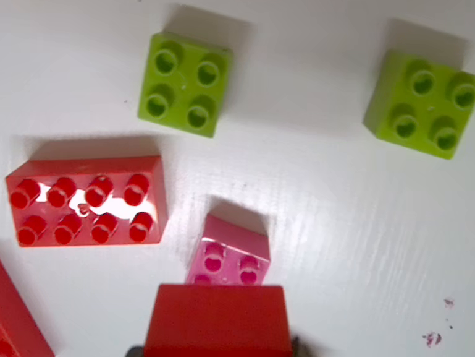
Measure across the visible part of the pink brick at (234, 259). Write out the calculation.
Real size ≈ 3.2 cm
Edge pixels: (197, 247), (267, 271)
Size in pixels = sqrt((267 - 197)^2 + (271 - 247)^2) = 74 px
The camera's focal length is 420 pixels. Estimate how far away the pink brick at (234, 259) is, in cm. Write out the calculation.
Distance from the camera = focal length * real size / size in pixels = 420 * 3.2 / 74 = 18.2 cm
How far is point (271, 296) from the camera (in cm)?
10.0
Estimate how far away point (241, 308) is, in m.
0.10
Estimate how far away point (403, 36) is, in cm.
17.1
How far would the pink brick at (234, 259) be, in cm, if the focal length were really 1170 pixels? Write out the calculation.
Distance from the camera = focal length * real size / size in pixels = 1170 * 3.2 / 74 = 50.6 cm
